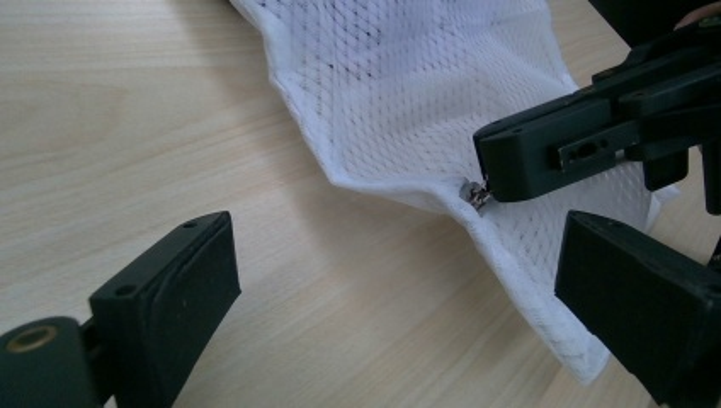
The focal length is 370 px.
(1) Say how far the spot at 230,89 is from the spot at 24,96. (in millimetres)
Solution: 76 millimetres.
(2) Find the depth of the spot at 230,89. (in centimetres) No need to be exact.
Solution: 18 centimetres.
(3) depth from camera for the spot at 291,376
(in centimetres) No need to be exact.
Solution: 13 centimetres.
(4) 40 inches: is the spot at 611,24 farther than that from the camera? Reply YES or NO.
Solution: NO.
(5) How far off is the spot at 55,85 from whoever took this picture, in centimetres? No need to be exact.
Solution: 14 centimetres.
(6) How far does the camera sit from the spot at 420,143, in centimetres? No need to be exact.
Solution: 20 centimetres.
